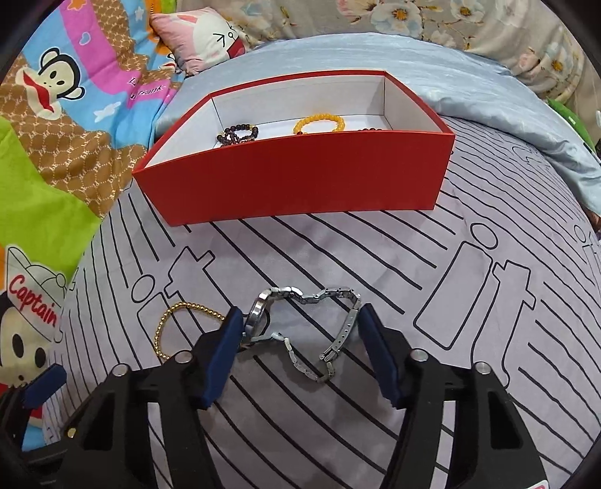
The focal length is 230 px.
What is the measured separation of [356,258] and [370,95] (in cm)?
22.5

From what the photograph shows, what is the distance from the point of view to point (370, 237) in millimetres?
149

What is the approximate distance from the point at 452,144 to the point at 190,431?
17.8 centimetres

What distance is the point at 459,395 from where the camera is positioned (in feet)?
0.185

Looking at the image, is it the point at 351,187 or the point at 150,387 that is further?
the point at 351,187

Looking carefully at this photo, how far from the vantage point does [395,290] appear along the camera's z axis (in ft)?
0.417

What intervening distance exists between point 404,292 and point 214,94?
309mm

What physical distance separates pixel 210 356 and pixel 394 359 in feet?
0.221

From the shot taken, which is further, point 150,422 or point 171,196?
point 171,196

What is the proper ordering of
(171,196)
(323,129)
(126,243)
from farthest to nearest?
(323,129) > (126,243) > (171,196)

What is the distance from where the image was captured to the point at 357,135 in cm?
11.3

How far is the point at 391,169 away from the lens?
13.0cm

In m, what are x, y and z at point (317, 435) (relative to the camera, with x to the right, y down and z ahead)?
(0.008, 0.092, 0.090)

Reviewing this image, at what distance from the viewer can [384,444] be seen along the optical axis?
8.2 centimetres

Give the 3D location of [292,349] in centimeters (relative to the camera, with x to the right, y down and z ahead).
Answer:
(-0.5, 5.2, 11.8)

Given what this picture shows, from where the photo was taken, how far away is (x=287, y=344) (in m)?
0.116

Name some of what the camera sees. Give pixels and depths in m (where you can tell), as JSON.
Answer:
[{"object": "pink cushion", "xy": [203, 34]}, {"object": "red box", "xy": [300, 176], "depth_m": 0.140}, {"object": "gold bead bracelet", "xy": [187, 306]}, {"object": "silver watch", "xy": [331, 293], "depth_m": 0.131}, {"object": "yellow bracelet", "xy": [319, 122]}, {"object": "pale blue cover", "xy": [375, 49]}]

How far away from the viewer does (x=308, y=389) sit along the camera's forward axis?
10.5cm
